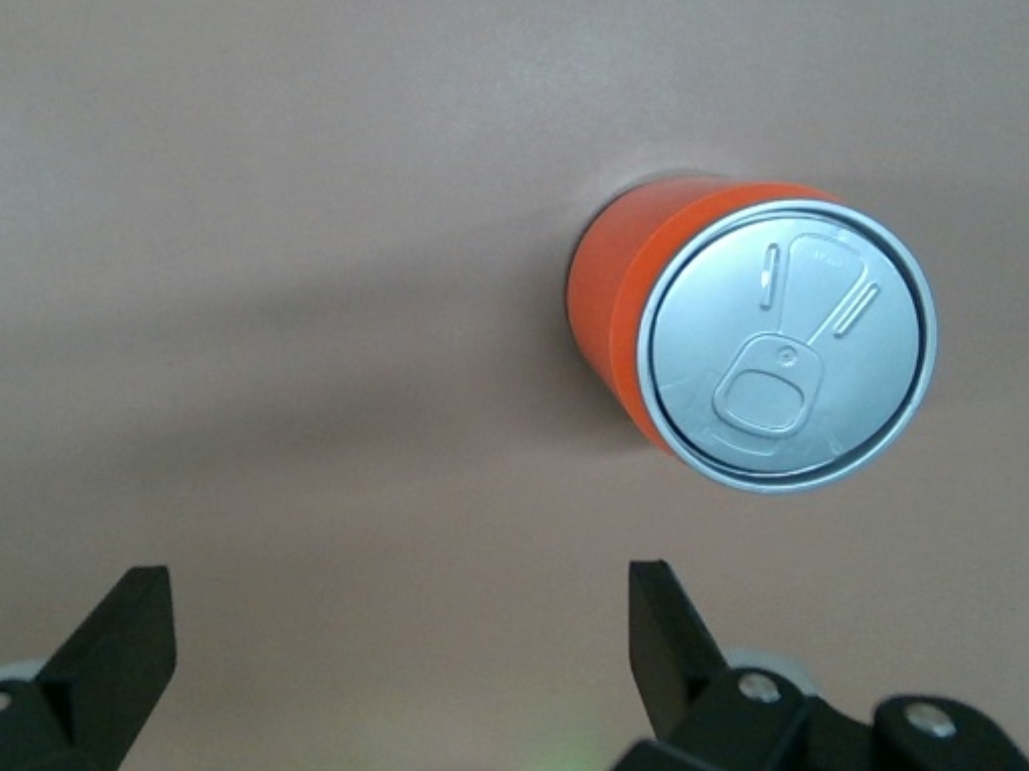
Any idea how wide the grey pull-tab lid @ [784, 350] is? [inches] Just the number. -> 6.5
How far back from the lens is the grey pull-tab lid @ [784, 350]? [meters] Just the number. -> 0.425
